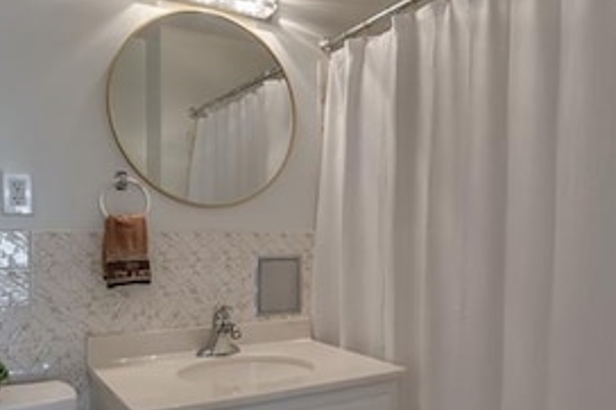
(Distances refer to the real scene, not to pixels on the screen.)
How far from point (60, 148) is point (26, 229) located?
26cm

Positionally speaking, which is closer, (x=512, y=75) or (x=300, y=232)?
(x=512, y=75)

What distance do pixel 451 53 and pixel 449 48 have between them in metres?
0.02

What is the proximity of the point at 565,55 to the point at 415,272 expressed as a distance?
737 millimetres

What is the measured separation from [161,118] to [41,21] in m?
0.42

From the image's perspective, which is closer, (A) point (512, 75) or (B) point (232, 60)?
(A) point (512, 75)

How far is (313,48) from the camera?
85.0 inches

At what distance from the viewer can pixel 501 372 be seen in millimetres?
1390

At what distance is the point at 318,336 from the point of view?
2039mm

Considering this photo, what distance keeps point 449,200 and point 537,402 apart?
599mm

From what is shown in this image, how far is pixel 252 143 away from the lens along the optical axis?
2.02 metres

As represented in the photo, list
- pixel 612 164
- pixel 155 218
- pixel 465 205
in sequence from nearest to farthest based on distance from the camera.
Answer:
pixel 612 164 → pixel 465 205 → pixel 155 218

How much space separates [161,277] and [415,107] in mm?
983

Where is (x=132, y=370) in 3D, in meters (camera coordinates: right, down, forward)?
(-0.52, 0.50, 1.61)

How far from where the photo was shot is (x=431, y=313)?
1596 mm

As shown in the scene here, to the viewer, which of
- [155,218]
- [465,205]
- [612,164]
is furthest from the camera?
[155,218]

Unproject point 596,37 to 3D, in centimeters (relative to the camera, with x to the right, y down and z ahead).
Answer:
(64, -36, 122)

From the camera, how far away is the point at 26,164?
161cm

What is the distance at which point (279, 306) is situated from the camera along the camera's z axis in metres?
2.01

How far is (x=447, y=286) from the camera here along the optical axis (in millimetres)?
1558

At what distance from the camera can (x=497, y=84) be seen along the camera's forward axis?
147 cm

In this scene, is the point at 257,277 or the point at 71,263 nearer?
the point at 71,263

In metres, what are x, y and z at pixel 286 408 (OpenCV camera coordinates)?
(-0.05, 0.55, 1.40)
